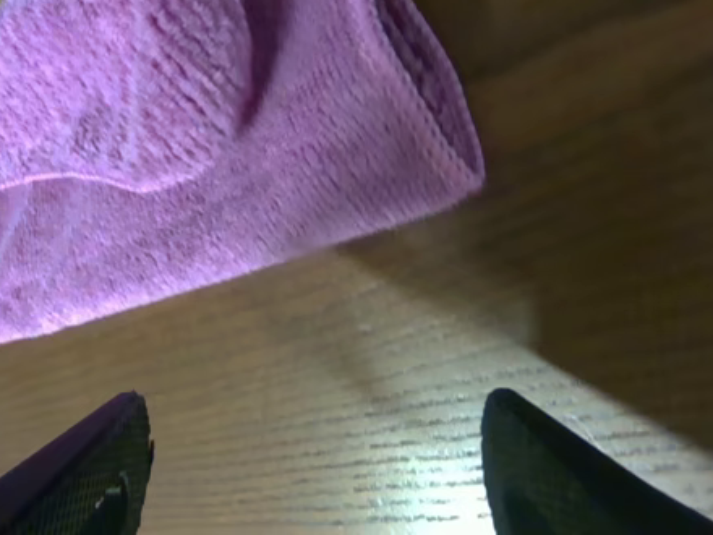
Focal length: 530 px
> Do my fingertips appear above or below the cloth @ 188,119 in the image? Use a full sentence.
In the image, the fingertips are below the cloth @ 188,119.
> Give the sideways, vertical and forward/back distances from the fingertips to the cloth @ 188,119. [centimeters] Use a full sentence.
The arm brings its fingertips to the cloth @ 188,119 by translating the gripper 3.0cm left, 4.4cm up and 6.1cm forward.
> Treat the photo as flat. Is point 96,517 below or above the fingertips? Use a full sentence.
Point 96,517 appears below the fingertips in the photo.
